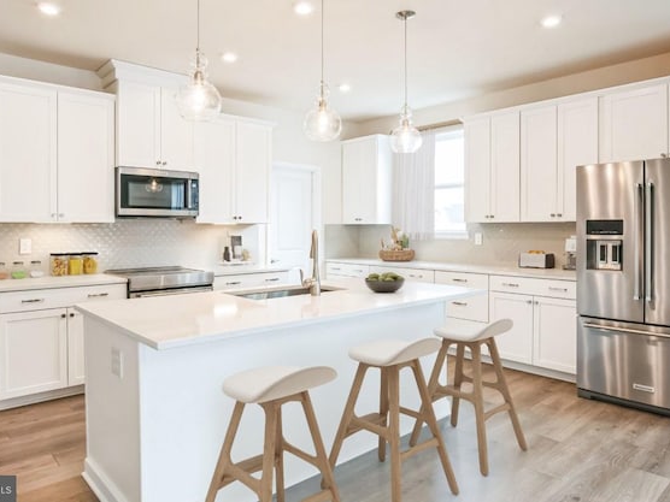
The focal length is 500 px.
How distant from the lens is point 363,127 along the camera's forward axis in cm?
666

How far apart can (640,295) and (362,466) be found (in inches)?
91.8

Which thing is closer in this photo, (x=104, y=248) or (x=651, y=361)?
(x=651, y=361)

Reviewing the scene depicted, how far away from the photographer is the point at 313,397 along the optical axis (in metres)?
2.63

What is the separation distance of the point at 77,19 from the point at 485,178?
12.4 feet

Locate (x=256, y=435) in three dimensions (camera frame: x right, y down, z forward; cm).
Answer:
(-38, 89, 237)

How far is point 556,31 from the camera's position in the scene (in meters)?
3.64

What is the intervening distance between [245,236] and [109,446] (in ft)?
10.9

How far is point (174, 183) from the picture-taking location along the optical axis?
447cm

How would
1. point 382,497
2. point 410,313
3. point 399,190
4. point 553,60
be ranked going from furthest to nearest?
point 399,190
point 553,60
point 410,313
point 382,497

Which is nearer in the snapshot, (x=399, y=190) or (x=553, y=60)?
(x=553, y=60)

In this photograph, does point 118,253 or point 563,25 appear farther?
point 118,253

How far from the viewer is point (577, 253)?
387 centimetres

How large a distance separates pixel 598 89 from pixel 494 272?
6.08 feet

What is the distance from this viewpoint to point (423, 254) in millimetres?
6046

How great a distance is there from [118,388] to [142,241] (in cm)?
272

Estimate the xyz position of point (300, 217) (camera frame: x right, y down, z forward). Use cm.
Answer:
(-43, -42, 619)

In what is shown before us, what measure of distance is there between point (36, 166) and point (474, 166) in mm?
3983

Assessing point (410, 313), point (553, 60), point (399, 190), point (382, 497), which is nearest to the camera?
point (382, 497)

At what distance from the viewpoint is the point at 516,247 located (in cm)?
517

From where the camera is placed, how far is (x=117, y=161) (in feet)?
13.6

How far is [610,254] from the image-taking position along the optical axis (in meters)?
3.74

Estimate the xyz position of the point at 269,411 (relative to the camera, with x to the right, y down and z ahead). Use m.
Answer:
(-0.25, 0.60, 1.86)
